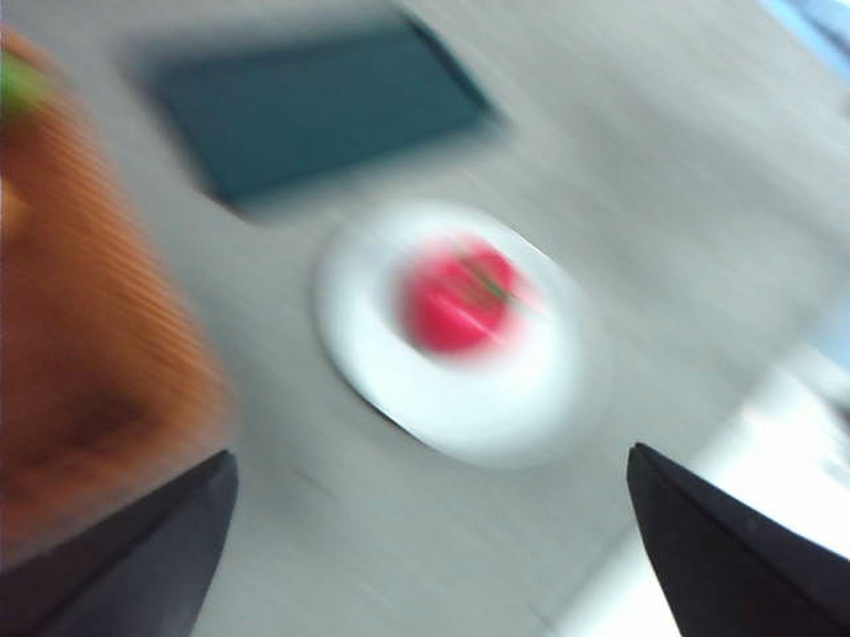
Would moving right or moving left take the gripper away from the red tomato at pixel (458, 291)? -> left
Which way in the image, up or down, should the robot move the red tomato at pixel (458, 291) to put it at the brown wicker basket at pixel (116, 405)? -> down
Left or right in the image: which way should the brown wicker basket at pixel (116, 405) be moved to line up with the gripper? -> right
